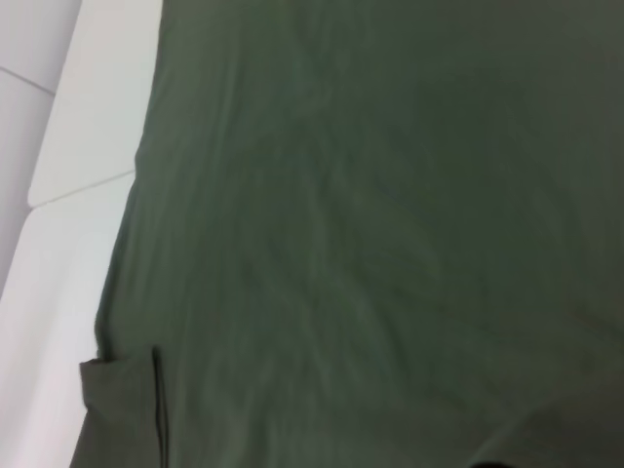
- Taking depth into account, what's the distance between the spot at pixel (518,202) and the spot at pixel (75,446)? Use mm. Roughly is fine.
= 424
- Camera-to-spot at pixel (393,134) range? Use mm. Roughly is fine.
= 372
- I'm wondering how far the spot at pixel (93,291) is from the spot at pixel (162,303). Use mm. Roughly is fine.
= 132
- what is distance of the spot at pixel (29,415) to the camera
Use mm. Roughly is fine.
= 588
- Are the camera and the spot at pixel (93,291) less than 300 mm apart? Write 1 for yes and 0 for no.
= 0
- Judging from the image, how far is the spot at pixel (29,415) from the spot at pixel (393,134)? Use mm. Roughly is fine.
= 463
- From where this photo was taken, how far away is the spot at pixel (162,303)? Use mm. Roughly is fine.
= 487
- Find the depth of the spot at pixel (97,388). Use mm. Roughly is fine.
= 500
